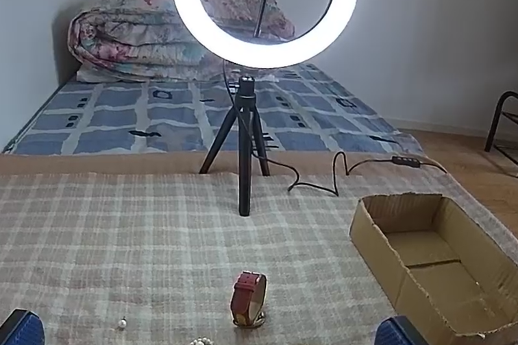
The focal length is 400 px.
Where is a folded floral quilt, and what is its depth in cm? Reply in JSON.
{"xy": [139, 40], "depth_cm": 120.4}
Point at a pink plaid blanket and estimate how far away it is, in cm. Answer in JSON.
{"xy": [87, 248], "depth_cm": 50.8}
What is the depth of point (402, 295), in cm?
40.6
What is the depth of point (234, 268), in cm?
49.0
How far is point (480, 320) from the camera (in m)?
0.39
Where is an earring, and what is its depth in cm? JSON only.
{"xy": [123, 325], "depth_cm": 39.8}
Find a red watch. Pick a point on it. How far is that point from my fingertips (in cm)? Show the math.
Where the fingertips would meet: at (203, 306), depth ~ 13.1 cm
Red watch: at (250, 299), depth ~ 38.5 cm
Forward = object depth - fingertip depth = 38.5 - 13.1 = 25.4 cm
Right of the fingertips ~ 4.5 cm
Down from the fingertips ~ 6.1 cm
Distance = sqrt(forward**2 + right**2 + down**2) = sqrt(25.4**2 + 4.5**2 + 6.1**2) = 26.5 cm
